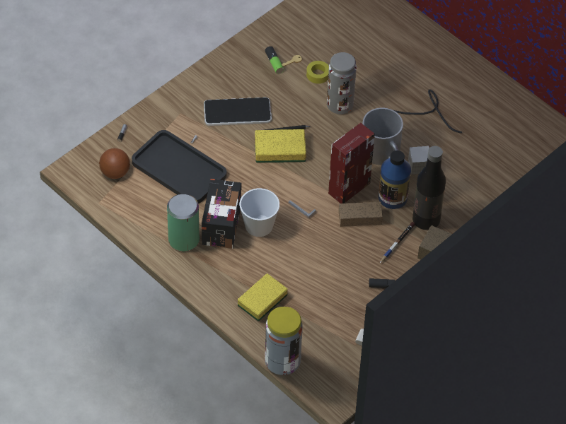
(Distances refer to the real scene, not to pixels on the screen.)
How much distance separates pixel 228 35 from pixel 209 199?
1.63 m

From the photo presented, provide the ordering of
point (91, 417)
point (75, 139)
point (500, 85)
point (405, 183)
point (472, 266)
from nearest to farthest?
point (472, 266) → point (405, 183) → point (500, 85) → point (91, 417) → point (75, 139)

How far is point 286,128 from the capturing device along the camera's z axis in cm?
433.7

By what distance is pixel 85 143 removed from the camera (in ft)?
14.14

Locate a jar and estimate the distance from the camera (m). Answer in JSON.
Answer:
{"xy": [283, 340], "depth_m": 3.850}

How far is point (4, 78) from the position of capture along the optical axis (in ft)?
18.24

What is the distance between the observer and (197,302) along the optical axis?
405.9cm

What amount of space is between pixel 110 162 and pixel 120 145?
11.4 centimetres

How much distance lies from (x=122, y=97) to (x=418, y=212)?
5.234ft

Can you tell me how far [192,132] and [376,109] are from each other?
1.360 ft

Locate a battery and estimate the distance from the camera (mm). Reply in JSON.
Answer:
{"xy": [274, 60], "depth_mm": 4443}

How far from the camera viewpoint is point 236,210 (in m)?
4.12

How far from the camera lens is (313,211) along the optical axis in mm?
4200

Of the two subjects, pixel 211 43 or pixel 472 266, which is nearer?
pixel 472 266

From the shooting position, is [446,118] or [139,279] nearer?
[446,118]

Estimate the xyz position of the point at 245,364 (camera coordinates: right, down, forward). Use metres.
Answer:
(-0.097, 0.392, 4.993)

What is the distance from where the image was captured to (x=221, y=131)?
4340mm

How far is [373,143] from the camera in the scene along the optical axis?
4147mm

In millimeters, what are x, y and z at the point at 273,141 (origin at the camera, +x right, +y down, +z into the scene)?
(-21, -155, 4286)
